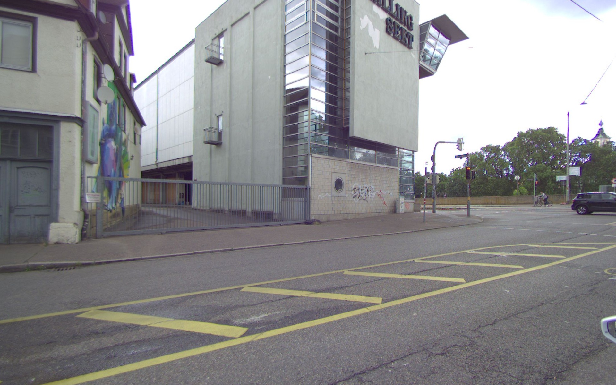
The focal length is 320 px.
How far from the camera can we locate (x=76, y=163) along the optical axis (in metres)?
9.89

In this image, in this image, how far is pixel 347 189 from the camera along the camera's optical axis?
1997cm

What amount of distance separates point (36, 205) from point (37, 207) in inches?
3.0

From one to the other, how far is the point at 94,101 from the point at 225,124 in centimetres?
1191

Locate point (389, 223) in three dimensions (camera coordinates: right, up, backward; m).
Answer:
(3.99, -1.39, -15.91)

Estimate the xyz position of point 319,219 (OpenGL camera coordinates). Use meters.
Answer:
(0.53, -1.34, -17.66)

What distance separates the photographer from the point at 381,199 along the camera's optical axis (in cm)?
2279

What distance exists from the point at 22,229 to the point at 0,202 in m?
0.92

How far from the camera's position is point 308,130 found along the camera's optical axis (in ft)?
57.9

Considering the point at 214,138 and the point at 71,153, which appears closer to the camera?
the point at 71,153

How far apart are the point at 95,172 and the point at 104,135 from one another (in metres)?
2.12

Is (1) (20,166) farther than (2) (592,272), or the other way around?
(1) (20,166)

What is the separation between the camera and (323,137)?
793 inches

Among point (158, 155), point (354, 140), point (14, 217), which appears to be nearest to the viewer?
point (14, 217)

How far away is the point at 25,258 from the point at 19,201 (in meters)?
3.15

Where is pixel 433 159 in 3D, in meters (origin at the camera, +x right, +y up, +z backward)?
(10.19, 2.78, -26.23)

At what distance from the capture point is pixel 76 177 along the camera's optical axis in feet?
32.4

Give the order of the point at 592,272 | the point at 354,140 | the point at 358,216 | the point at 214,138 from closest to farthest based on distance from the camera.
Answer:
1. the point at 592,272
2. the point at 358,216
3. the point at 354,140
4. the point at 214,138

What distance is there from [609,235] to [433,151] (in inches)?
658

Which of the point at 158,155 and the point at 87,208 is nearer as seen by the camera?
the point at 87,208

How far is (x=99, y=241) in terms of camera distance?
9500mm

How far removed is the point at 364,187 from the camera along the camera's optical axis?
21.3 meters

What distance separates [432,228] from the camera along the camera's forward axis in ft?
45.3
